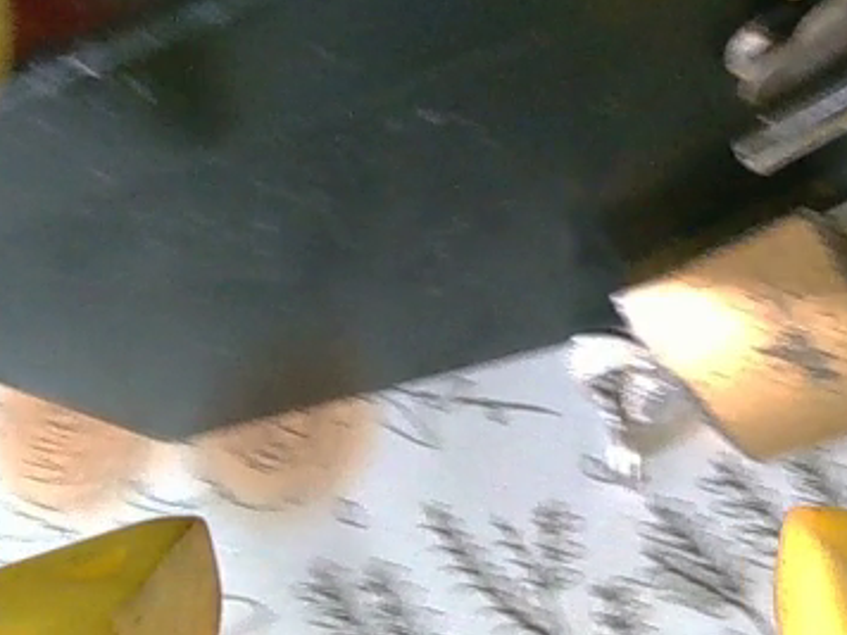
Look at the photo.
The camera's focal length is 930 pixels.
Hey, is the tiny brass-gold padlock located at (783, 338) within 0.71 inches of your fingertips right now?
no
Given the wrist camera frame, should the end effector be moved up or down to point directly at the dark painted wooden box located at (315, 160)? Reply in plain English.
Shift up, then it points at the dark painted wooden box located at (315, 160).
How far do I shift left or right to line up with the dark painted wooden box located at (315, 160)? In inches, please. Reply in plain English.
Maybe 0.7 inches left.
